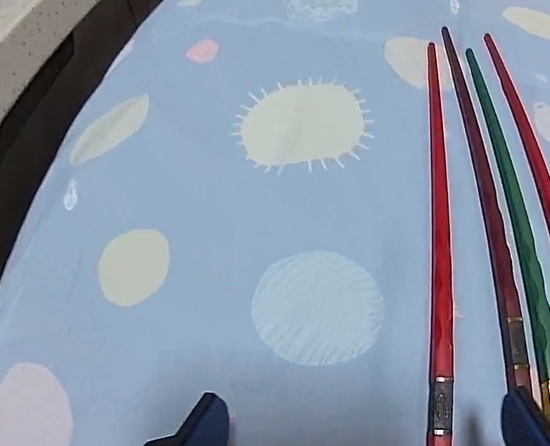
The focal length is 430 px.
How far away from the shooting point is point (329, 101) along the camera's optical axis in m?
0.215

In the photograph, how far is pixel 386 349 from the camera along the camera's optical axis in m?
0.142

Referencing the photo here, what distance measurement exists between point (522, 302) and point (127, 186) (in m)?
0.181

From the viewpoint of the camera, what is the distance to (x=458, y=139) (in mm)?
192

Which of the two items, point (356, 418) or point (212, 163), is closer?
point (356, 418)

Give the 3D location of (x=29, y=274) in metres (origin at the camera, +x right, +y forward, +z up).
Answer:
(-0.118, 0.182, -0.020)

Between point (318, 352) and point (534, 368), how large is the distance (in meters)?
0.079

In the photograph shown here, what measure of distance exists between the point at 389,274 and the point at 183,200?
0.094 metres

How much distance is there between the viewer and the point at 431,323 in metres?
0.144

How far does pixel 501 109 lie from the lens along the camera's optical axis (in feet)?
0.663

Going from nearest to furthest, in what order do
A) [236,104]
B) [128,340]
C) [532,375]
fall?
[532,375] → [128,340] → [236,104]

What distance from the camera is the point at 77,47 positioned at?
0.292 metres

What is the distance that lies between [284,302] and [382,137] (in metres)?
0.093

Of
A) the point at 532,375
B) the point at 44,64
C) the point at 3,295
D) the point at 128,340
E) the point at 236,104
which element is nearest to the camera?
the point at 532,375

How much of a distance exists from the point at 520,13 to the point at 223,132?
0.240 m

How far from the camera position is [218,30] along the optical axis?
10.45 inches

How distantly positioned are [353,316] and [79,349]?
11.0 centimetres

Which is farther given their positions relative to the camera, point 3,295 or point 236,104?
point 236,104

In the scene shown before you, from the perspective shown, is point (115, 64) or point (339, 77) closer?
point (339, 77)

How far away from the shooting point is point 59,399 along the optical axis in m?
0.147

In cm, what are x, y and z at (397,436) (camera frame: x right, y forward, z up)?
(3.8, 12.4, -6.9)

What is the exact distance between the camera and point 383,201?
6.97 inches

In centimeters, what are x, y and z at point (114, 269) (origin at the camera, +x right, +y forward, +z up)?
(-6.9, 17.6, -1.8)
